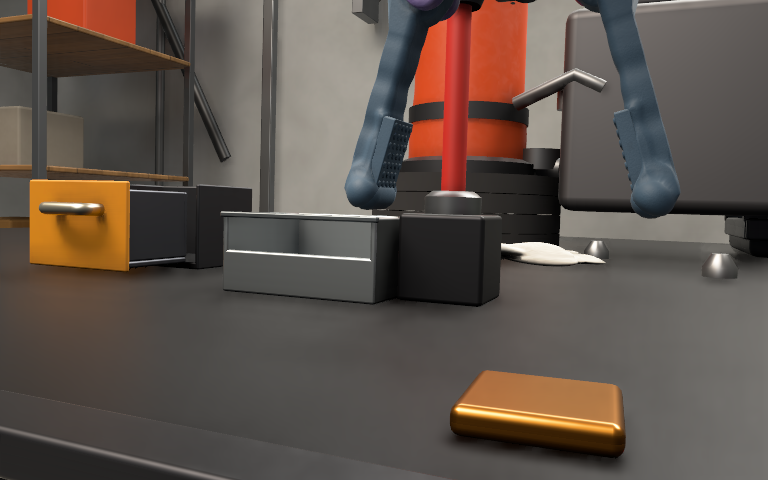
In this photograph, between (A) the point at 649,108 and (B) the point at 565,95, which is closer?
(A) the point at 649,108

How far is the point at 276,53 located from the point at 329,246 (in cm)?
308.5

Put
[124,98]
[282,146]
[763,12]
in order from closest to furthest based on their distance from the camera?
[763,12]
[282,146]
[124,98]

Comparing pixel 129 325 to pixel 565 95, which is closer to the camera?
pixel 129 325

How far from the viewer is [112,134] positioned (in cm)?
416.0

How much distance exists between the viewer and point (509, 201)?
1446 mm

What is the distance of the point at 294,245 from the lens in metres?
0.820

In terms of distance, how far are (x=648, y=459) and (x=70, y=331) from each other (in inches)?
15.33

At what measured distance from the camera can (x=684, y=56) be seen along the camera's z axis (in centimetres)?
133.8

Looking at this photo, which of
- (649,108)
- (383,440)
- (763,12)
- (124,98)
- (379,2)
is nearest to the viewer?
(649,108)

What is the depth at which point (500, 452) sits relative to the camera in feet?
0.837

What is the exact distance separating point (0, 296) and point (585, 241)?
188.8 centimetres

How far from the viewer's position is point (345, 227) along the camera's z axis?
0.803 metres

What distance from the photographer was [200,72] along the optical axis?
387.5 cm

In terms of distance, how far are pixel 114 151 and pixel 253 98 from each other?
1.095 m

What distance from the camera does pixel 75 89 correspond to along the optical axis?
427.0 centimetres

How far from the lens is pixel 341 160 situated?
353.1 centimetres

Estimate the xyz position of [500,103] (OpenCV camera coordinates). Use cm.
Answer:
(27.4, -32.1, 152.1)

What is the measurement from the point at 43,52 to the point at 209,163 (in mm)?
1358

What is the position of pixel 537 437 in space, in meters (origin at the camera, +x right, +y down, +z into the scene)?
(0.061, 0.079, 0.258)

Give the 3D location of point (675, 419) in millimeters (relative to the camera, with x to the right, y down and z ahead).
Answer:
(137, 84, 303)

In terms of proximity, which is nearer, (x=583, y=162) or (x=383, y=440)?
(x=383, y=440)

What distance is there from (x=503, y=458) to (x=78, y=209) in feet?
2.233
